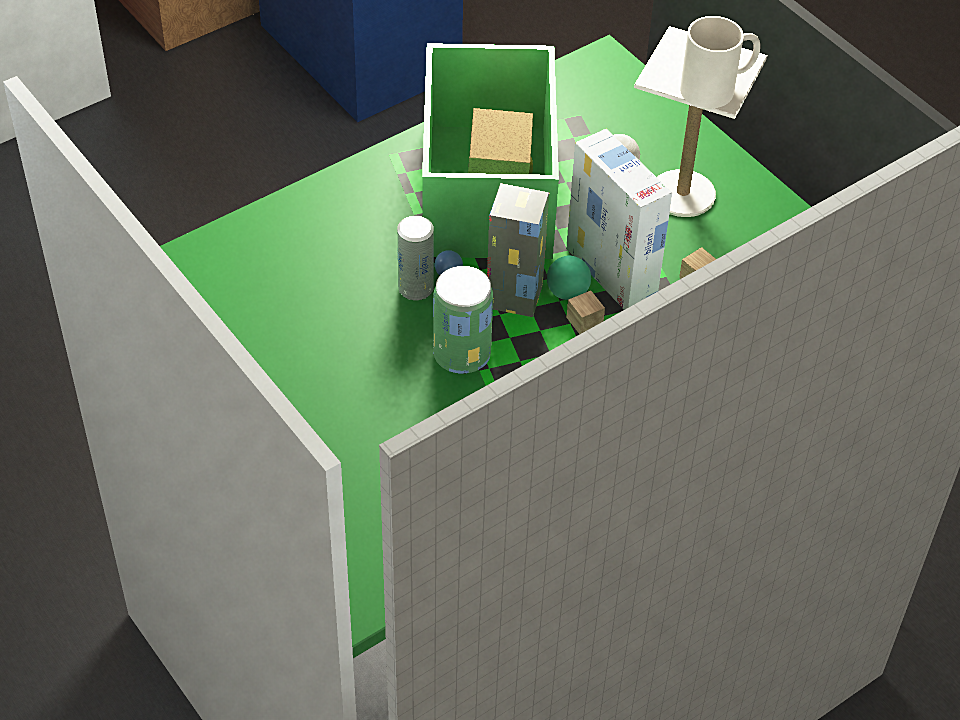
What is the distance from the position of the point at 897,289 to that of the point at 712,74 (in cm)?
47.2

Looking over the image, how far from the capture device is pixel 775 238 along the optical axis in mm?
2010

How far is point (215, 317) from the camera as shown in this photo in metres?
2.14

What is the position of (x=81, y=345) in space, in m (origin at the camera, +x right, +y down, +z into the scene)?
(-0.599, -0.022, 2.716)

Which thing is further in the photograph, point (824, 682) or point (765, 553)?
point (824, 682)

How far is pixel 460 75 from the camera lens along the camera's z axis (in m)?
2.88

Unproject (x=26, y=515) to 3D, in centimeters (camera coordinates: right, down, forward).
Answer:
(-88.9, 30.5, 354.3)

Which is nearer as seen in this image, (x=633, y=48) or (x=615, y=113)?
(x=615, y=113)

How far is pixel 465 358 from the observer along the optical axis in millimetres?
2591

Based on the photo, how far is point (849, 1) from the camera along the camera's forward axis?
4.63 meters

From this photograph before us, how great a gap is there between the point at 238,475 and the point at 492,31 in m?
2.44

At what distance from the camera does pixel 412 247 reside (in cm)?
262.2

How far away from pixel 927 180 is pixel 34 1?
248.4cm

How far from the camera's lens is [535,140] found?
294.3 centimetres

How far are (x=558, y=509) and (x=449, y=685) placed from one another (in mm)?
293

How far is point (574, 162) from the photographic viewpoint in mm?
2647
